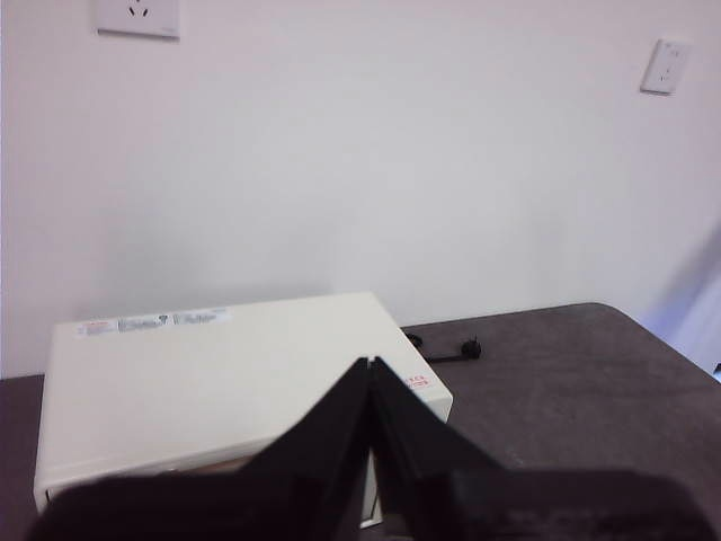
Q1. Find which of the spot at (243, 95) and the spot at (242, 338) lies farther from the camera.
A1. spot at (243, 95)

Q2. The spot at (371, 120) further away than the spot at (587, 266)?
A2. Nope

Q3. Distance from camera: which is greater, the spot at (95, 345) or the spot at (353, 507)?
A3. spot at (95, 345)

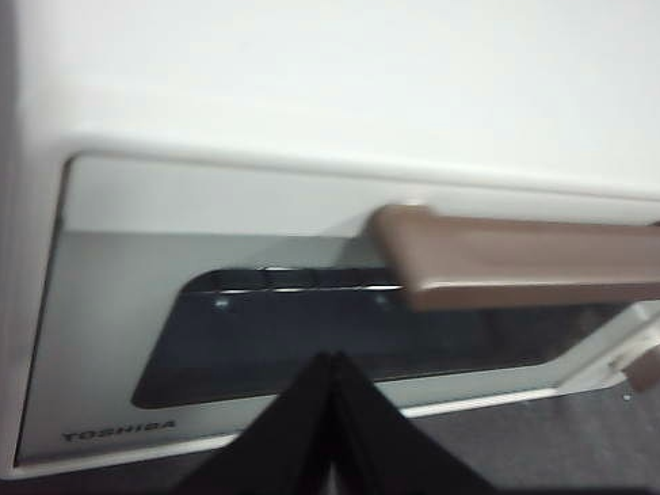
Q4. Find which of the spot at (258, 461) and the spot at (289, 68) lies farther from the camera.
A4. spot at (289, 68)

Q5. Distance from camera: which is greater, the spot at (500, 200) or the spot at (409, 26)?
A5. spot at (409, 26)

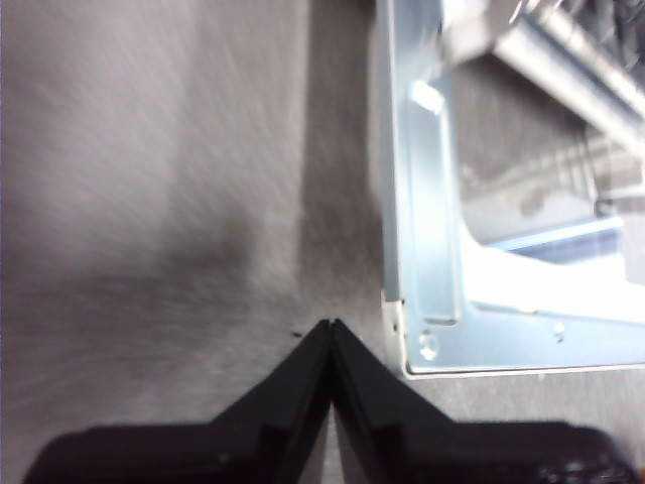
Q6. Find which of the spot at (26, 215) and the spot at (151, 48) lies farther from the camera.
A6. spot at (151, 48)

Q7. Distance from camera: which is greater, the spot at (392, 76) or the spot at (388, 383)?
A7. spot at (392, 76)

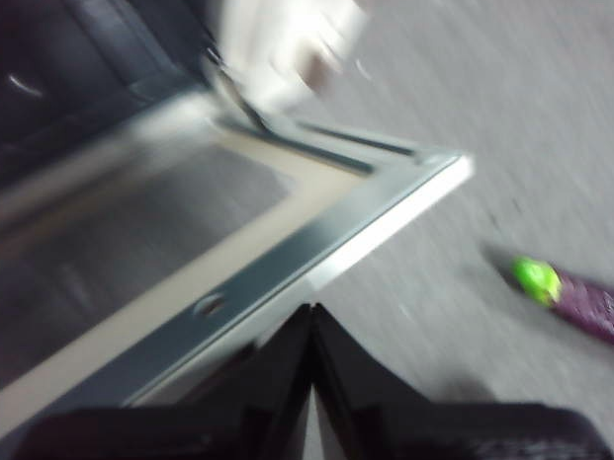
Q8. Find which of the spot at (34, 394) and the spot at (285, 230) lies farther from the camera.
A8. spot at (285, 230)

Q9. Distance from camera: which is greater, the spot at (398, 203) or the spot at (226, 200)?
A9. spot at (226, 200)

